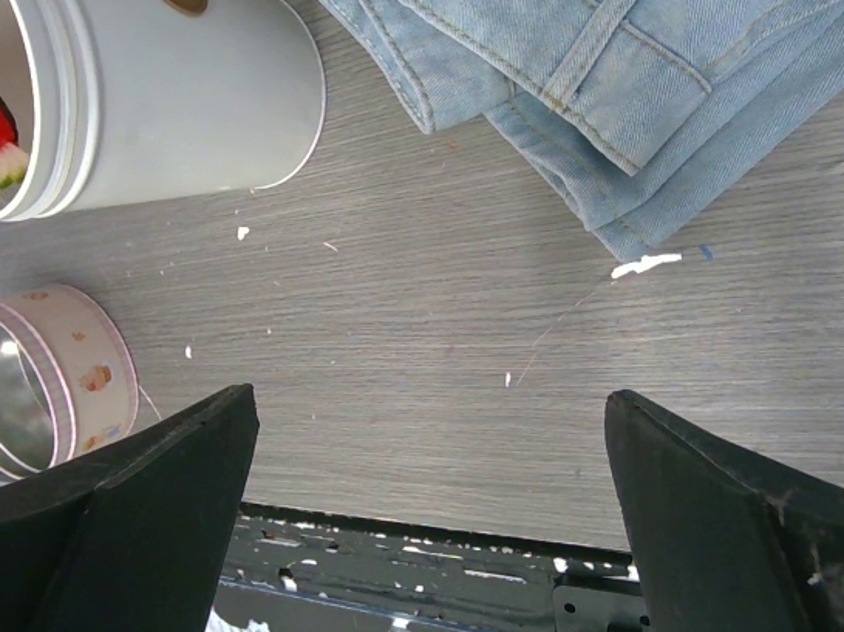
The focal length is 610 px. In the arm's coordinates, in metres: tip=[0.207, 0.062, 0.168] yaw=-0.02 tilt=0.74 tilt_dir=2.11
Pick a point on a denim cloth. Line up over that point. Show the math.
Denim cloth: pixel (642, 73)
Where the gripper would land: (579, 285)
Error right in the image ≈ 0.027 m
Error up in the image ≈ 0.089 m
Image right, in the arm's axes = (cos(yaw), sin(yaw)) = (cos(-0.02), sin(-0.02)) = (1.000, -0.020)
Image up, in the arm's axes = (-sin(yaw), cos(yaw)) = (0.020, 1.000)
Move = error right × image right + error up × image up = 0.027 × (1.000, -0.020) + 0.089 × (0.020, 1.000) = (0.029, 0.088) m
Goal = tip + move = (0.207, 0.062) + (0.029, 0.088) = (0.236, 0.150) m
Distance to move = √(0.029² + 0.088²) = 0.093 m
Lined up already (within 0.02 m)? 0.093 ≥ 0.02, so no
